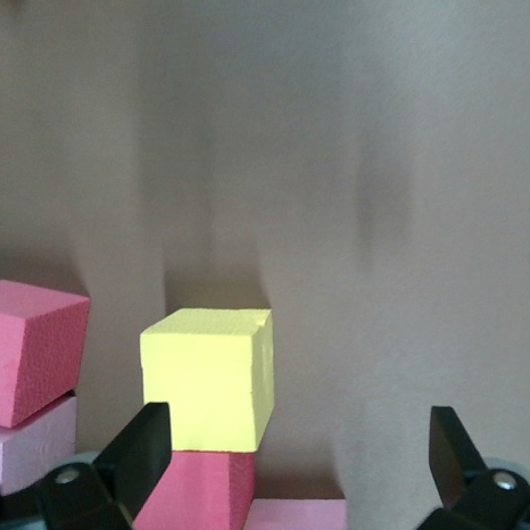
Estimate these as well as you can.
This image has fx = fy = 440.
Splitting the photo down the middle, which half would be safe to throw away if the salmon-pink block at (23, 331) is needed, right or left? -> right
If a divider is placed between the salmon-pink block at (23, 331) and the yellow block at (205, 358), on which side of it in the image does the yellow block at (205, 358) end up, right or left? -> right
